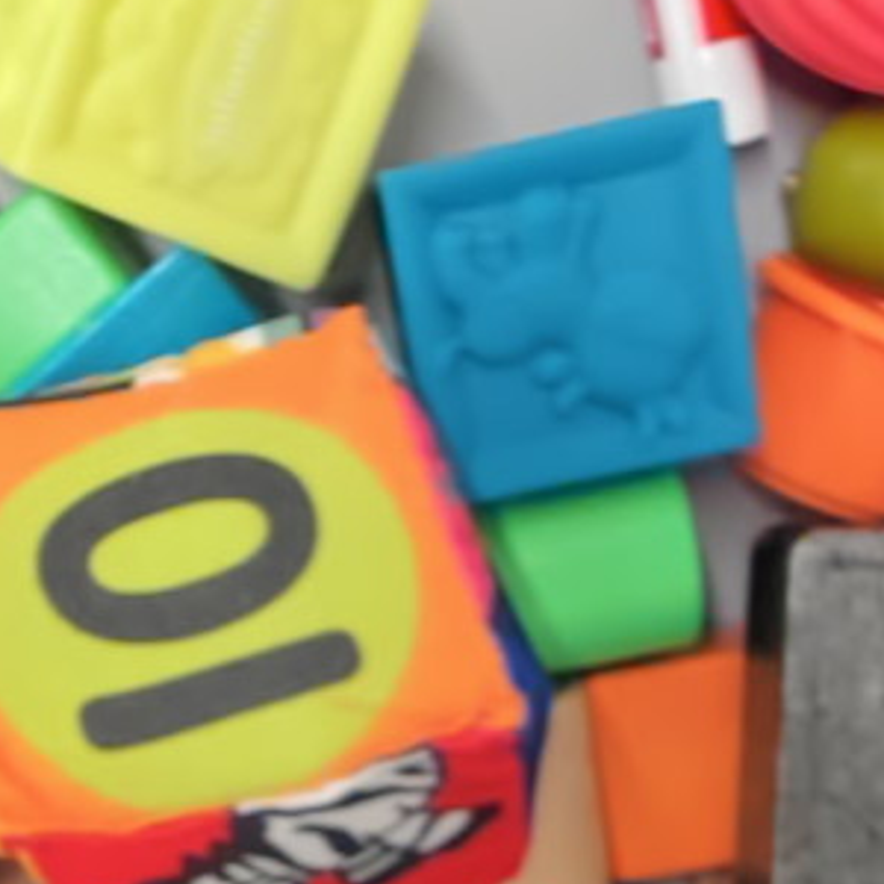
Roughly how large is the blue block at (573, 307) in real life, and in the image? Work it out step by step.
Real span ≈ 5.6 cm
Endpoints: (404, 340), (746, 274)
Span in the image = √((746 − 404)² + (340 − 274)²) = 348 px
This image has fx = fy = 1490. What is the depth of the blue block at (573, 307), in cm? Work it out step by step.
Distance from the camera = focal length × real span / span in the image = 1490 × 5.6 / 348 = 24.0 cm
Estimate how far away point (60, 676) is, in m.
0.204
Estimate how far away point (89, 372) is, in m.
0.238
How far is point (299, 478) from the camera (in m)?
0.216
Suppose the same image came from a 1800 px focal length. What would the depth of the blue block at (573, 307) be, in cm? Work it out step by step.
Distance from the camera = focal length × real span / span in the image = 1800 × 5.6 / 348 = 29.0 cm
